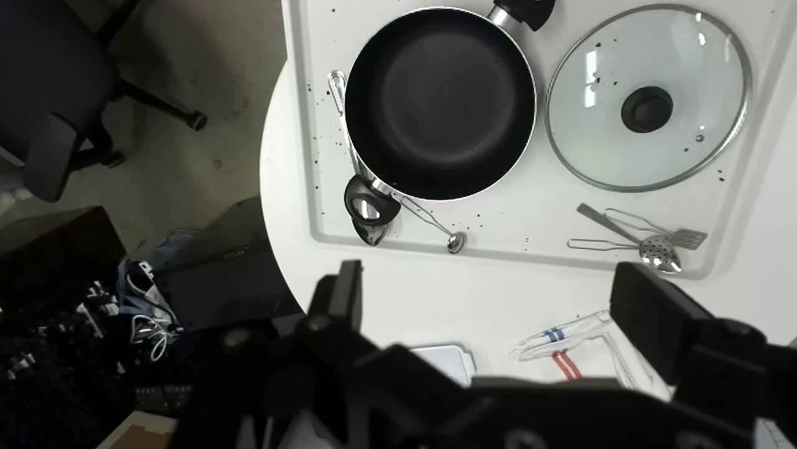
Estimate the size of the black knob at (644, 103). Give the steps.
Physical size: about 5.6 cm
Edge pixels: (639, 89), (655, 130)
Size in the image = sqrt((655 - 639)^2 + (130 - 89)^2) = 44 px
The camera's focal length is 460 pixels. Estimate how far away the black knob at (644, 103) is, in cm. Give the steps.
Distance from the camera = focal length * physical size / size in the image = 460 * 5.6 / 44 = 58.5 cm
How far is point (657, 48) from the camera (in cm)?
59.1
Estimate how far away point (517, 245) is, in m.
0.760
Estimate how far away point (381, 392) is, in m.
0.088
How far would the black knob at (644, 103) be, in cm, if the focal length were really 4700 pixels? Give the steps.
Distance from the camera = focal length * physical size / size in the image = 4700 * 5.6 / 44 = 598.2 cm
